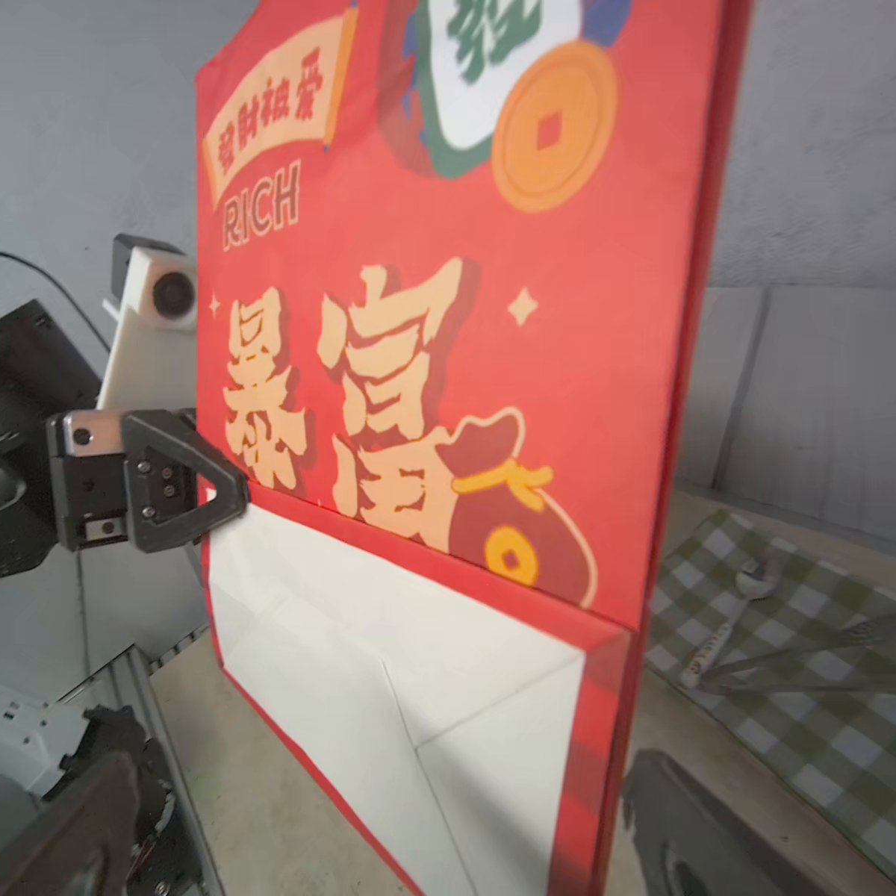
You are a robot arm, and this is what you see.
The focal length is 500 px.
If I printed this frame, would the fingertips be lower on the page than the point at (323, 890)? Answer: No.
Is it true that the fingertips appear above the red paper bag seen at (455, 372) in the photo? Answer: No.
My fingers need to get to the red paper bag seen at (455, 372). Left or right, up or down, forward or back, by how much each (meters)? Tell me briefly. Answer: About 0.01 metres right, 0.06 metres up and 0.05 metres forward.
